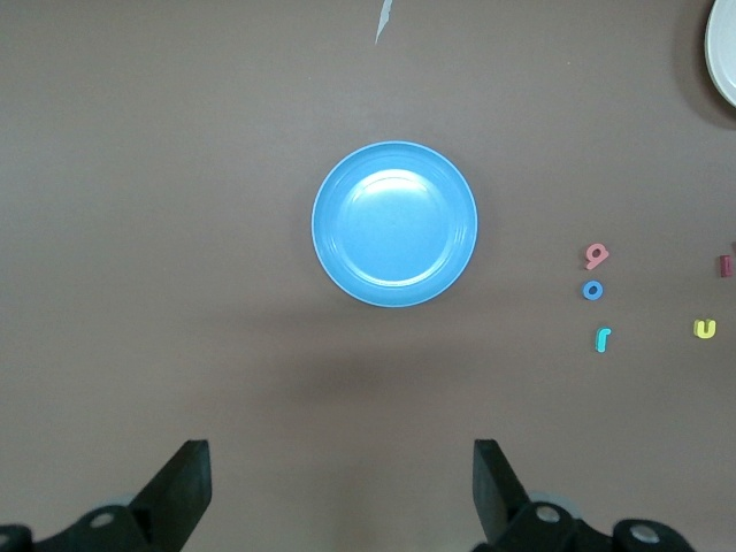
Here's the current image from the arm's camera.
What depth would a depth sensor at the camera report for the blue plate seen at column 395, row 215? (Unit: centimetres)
approx. 55.0 cm
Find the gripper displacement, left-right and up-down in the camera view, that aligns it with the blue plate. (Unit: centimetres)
right by 3.8 cm; up by 10.8 cm
